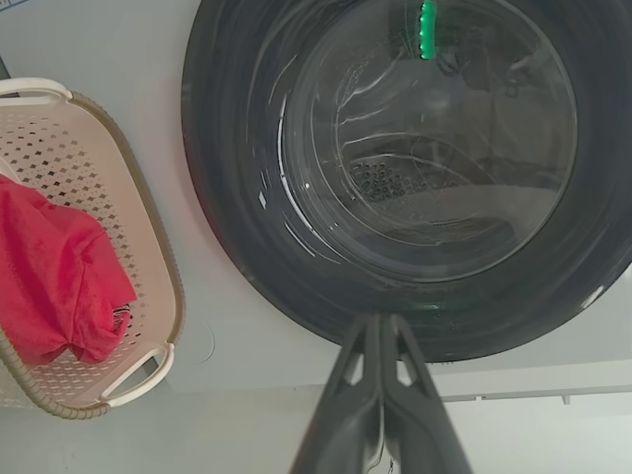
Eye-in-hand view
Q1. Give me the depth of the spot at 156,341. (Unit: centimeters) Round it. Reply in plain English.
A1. Relative to the camera, the spot at 156,341 sits at a depth of 43 centimeters.

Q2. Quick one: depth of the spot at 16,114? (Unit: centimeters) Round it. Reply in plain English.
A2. The z-distance from the camera to the spot at 16,114 is 37 centimeters.

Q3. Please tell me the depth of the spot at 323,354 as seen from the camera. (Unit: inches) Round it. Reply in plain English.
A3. From where the picture was taken, the spot at 323,354 is about 19 inches away.

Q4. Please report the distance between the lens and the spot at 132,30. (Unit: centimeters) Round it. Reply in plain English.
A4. Measured from the camera, the spot at 132,30 is 41 centimeters away.

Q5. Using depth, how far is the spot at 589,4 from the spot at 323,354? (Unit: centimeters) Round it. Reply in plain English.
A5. The distance of the spot at 589,4 from the spot at 323,354 is about 40 centimeters.

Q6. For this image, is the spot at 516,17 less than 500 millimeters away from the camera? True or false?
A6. true

